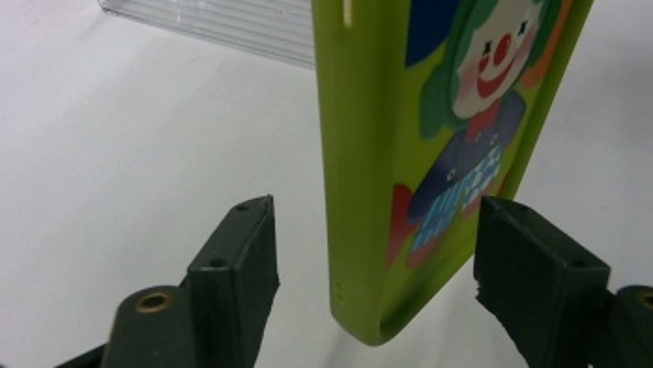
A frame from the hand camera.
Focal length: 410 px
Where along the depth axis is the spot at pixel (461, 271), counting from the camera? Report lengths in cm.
Looks like 16.8 centimeters.
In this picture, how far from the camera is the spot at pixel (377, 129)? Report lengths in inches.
The depth is 2.8 inches.
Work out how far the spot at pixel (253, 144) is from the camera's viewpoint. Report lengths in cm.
The depth is 21.6 centimeters.
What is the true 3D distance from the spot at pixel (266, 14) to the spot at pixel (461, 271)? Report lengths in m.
Just about 0.224 meters.
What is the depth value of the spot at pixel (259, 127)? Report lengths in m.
I'd estimate 0.223 meters.
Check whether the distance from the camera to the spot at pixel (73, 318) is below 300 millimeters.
Yes.
